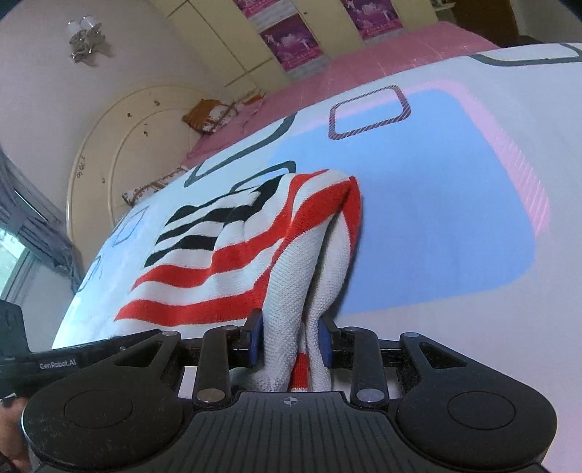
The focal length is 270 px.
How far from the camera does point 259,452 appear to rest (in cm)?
4.0

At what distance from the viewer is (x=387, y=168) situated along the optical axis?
0.692ft

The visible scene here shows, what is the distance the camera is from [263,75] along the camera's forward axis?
2018 millimetres

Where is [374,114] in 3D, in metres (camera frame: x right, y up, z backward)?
(0.096, 0.164, -0.283)

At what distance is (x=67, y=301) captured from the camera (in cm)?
76.8

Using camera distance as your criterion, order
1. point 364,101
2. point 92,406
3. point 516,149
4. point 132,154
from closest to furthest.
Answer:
point 92,406, point 516,149, point 364,101, point 132,154

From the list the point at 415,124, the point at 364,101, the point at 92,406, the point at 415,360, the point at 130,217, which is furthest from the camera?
the point at 130,217

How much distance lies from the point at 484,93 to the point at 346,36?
2169 mm

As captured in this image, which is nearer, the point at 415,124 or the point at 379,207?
the point at 379,207

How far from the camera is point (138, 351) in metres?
0.076

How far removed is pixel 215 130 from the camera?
1.624 meters

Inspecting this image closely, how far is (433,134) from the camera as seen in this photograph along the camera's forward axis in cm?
20.5

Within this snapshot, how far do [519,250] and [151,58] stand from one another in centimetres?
224.6

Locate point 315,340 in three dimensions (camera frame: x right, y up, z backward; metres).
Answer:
(0.010, -0.040, -0.122)

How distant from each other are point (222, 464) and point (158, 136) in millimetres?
1675

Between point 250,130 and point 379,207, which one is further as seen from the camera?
point 250,130

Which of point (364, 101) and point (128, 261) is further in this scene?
point (128, 261)

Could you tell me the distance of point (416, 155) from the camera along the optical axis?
20.2 centimetres

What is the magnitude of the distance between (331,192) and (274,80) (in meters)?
2.413

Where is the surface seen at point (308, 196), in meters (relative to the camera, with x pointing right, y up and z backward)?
(0.008, 0.032, -0.150)

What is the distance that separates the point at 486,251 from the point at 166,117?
70.87 inches

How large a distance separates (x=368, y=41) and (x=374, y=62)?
3.273ft

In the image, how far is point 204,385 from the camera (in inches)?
2.40
